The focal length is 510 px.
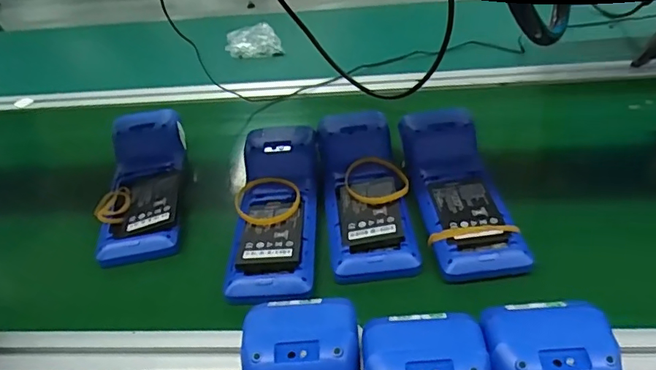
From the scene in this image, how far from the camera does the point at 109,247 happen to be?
0.512 metres

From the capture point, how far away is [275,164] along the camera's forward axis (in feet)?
1.855

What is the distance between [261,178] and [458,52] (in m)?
0.399

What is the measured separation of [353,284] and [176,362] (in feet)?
0.540

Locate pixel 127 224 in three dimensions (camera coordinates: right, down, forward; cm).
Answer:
(-20.7, 4.0, 52.9)

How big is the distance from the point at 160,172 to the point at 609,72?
624 mm

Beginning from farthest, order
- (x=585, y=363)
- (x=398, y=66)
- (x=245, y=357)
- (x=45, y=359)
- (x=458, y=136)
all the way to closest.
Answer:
(x=398, y=66)
(x=458, y=136)
(x=45, y=359)
(x=245, y=357)
(x=585, y=363)

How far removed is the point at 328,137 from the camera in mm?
578

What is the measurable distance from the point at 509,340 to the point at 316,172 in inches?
11.27

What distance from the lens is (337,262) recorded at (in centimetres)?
46.5

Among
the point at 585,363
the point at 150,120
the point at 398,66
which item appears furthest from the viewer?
the point at 398,66

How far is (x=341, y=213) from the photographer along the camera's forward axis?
51.1 centimetres

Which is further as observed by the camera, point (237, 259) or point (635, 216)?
point (635, 216)

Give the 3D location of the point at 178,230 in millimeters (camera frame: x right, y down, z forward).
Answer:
(-154, 47, 528)

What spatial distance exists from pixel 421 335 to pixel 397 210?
6.77 inches

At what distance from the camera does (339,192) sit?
1.777ft

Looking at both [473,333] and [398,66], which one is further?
[398,66]

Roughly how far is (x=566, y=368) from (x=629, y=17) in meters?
0.710

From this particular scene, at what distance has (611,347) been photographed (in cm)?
32.4

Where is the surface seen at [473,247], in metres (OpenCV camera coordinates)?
(0.131, 0.056, 0.463)

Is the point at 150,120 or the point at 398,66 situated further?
the point at 398,66

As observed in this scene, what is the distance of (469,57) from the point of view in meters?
0.778

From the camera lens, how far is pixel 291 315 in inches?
14.16
